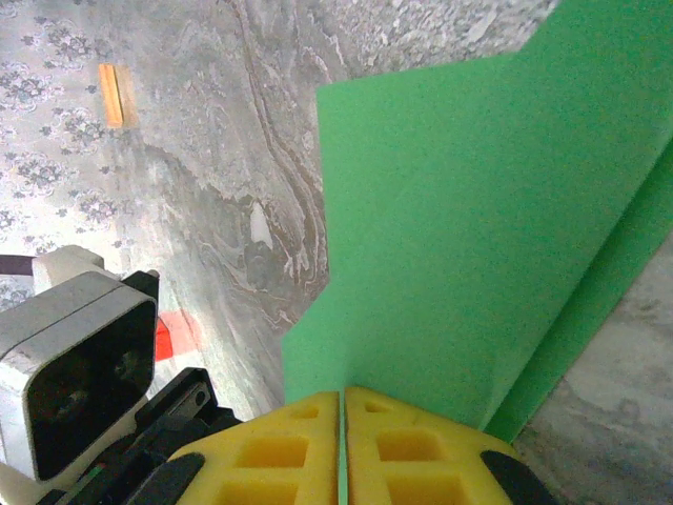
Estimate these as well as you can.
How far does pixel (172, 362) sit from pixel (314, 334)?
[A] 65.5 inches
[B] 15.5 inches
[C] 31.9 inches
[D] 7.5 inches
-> B
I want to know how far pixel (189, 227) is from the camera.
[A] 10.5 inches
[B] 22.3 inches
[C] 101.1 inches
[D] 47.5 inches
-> A
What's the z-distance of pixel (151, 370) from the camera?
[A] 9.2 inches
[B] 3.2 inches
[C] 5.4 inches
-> C
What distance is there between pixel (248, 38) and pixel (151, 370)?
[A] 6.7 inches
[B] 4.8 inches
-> B
